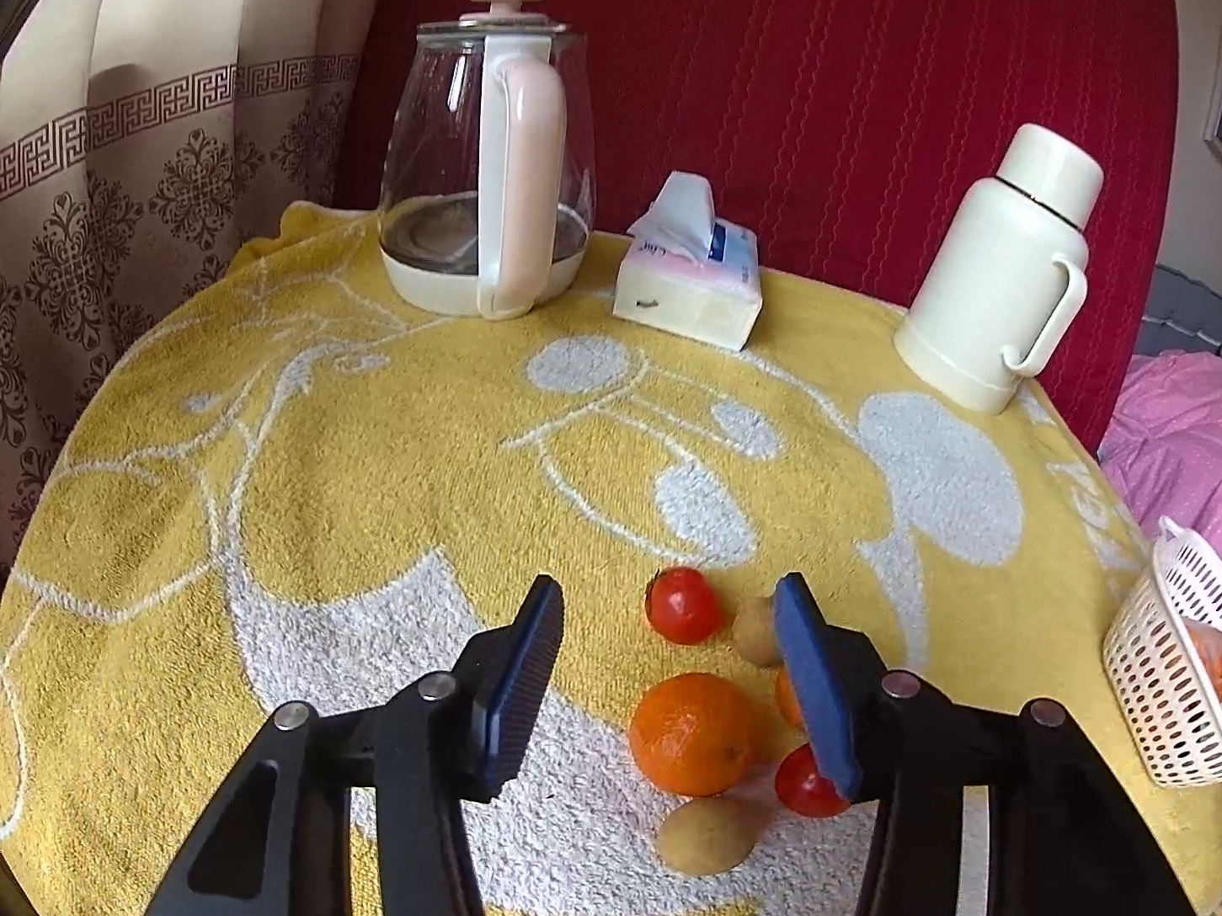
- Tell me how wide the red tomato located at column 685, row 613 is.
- Probably around 0.024m.
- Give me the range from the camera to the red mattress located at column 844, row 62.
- Approximately 0.652m.
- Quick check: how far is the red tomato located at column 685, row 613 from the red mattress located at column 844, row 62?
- I'd say 0.906m.
